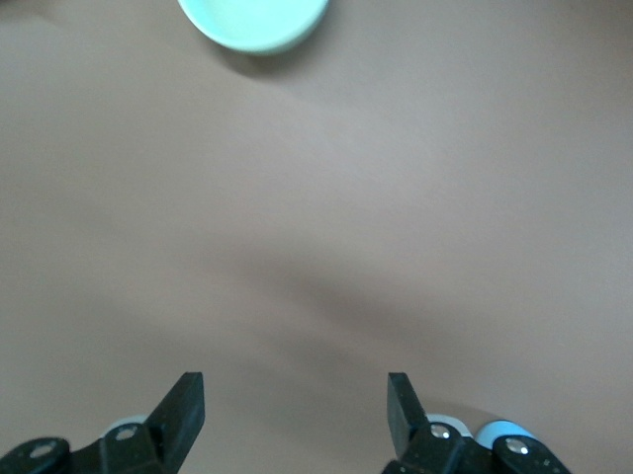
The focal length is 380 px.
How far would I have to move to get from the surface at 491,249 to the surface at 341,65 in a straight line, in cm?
about 22.8cm
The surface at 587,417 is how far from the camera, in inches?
about 15.0in
